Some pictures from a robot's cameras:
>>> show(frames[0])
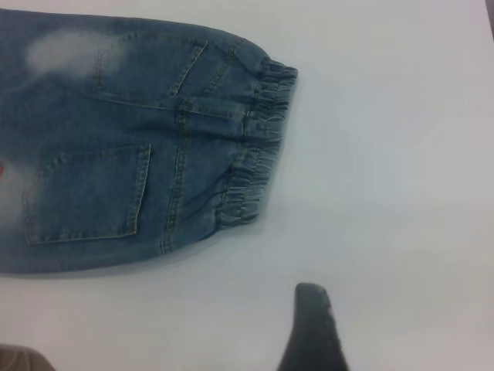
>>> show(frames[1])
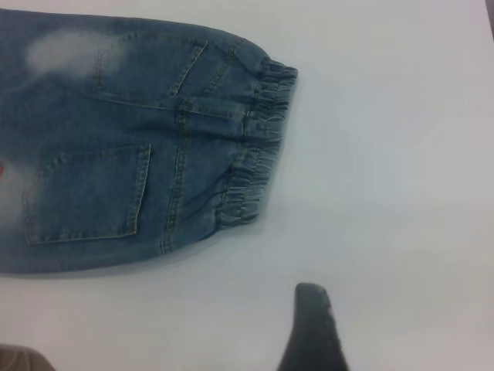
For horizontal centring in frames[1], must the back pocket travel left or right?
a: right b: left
a
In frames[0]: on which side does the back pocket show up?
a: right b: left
b
